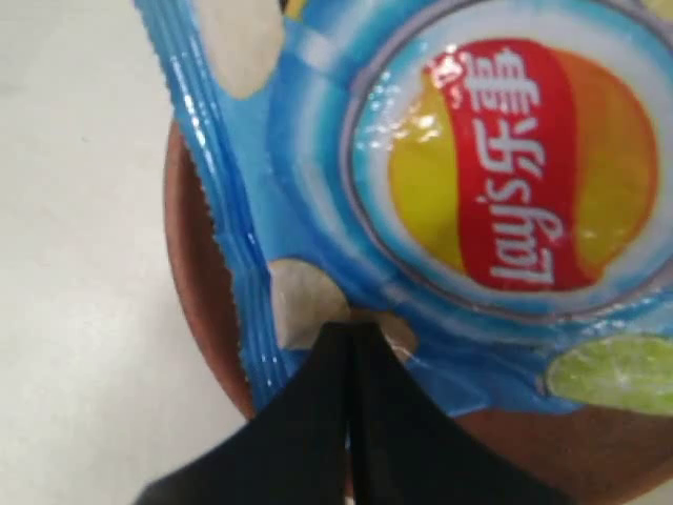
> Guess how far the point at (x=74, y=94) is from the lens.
It's roughly 12.5 cm from the lens.
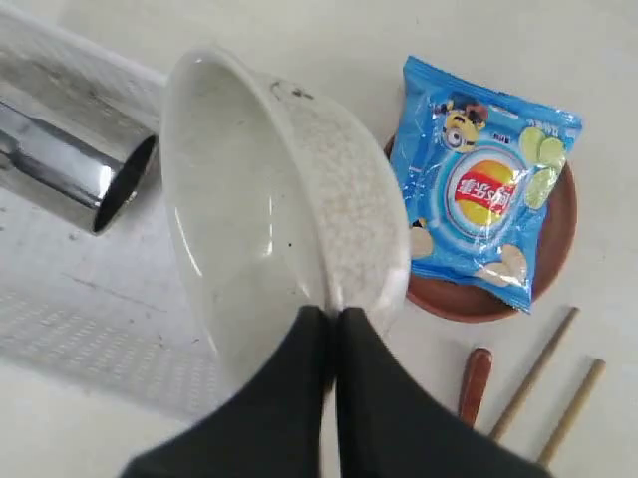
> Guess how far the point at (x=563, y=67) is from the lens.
It's roughly 35.3 cm from the lens.
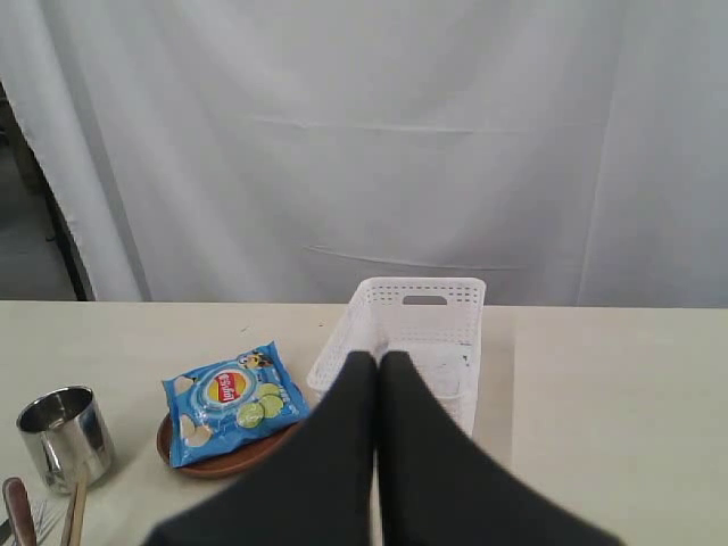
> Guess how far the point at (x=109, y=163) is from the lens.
It's roughly 120.5 cm from the lens.
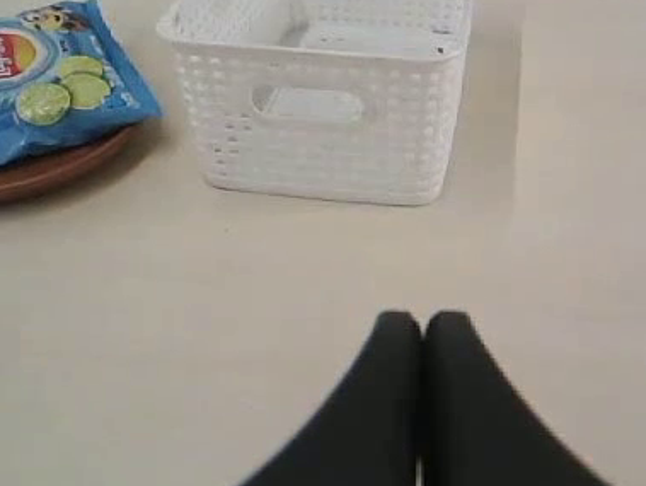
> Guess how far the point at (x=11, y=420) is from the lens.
It's roughly 34.4 cm from the lens.
